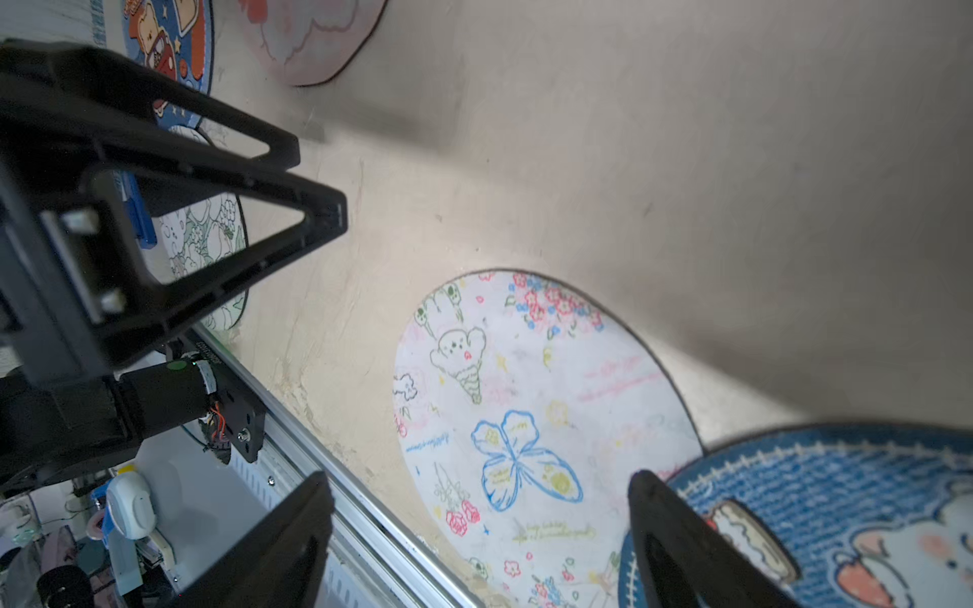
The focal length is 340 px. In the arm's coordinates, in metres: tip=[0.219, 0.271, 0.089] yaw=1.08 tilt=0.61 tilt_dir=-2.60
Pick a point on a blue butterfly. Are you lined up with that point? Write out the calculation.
Blue butterfly: at (518, 461)
Where the gripper would land if lowered vertically: (568, 392)
Gap right in the image: about -0.025 m
Gap up in the image: about -0.044 m
Image right, in the arm's axes = (cos(yaw), sin(yaw)) = (cos(1.08), sin(1.08)) = (0.471, 0.882)
Image up, in the arm's axes = (-sin(yaw), cos(yaw)) = (-0.882, 0.471)
Move = gap right * image right + gap up * image up = -0.025 * (0.471, 0.882) + (-0.044) * (-0.882, 0.471) = (0.027, -0.043) m
Goal = tip + move = (0.219, 0.271) + (0.027, -0.043) = (0.246, 0.228) m
Distance to move = sqrt(0.027^2 + (-0.043)^2) = 0.051 m
Lined up (within 0.02 m)? 0.051 >= 0.02, so no
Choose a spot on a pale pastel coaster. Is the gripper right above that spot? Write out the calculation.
Pale pastel coaster: at (538, 406)
Where the gripper would land if lowered vertically: (568, 392)
Gap right in the image: about -0.014 m
Gap up in the image: about -0.011 m
Image right, in the arm's axes = (cos(yaw), sin(yaw)) = (cos(1.08), sin(1.08)) = (0.471, 0.882)
Image up, in the arm's axes = (-sin(yaw), cos(yaw)) = (-0.882, 0.471)
Move = gap right * image right + gap up * image up = -0.014 * (0.471, 0.882) + (-0.011) * (-0.882, 0.471) = (0.003, -0.018) m
Goal = tip + move = (0.219, 0.271) + (0.003, -0.018) = (0.222, 0.253) m
Distance to move = sqrt(0.003^2 + (-0.018)^2) = 0.018 m
Lined up (within 0.02 m)? 0.018 < 0.02, so yes
